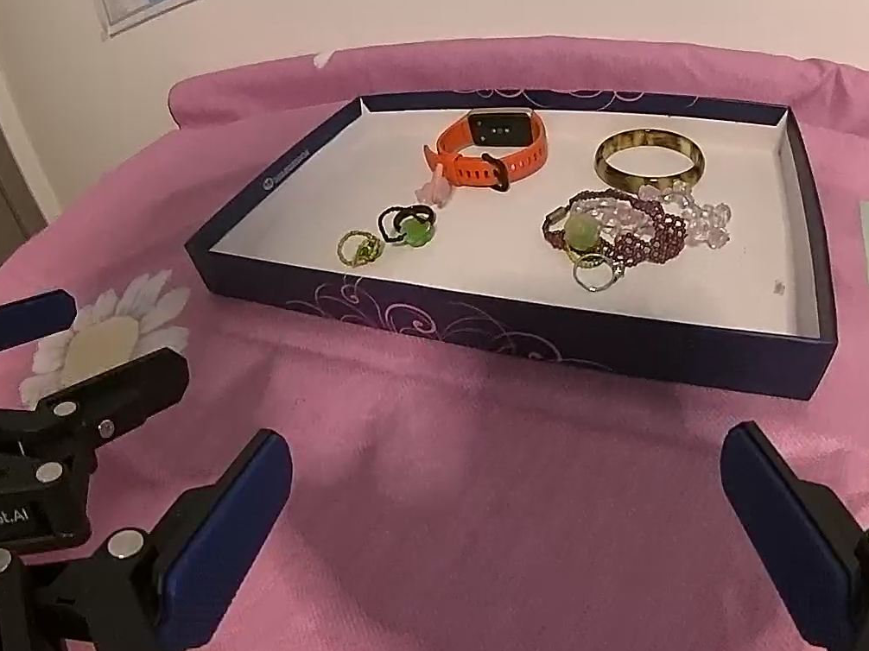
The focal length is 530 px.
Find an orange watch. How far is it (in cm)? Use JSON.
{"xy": [492, 126], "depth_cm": 31.9}
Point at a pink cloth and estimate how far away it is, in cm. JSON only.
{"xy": [507, 594], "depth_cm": 13.3}
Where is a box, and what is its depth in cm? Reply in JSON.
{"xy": [747, 313], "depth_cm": 19.9}
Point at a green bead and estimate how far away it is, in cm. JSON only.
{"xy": [579, 231], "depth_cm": 23.0}
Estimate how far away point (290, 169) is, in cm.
31.3
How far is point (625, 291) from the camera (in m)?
0.22
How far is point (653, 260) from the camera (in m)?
0.23
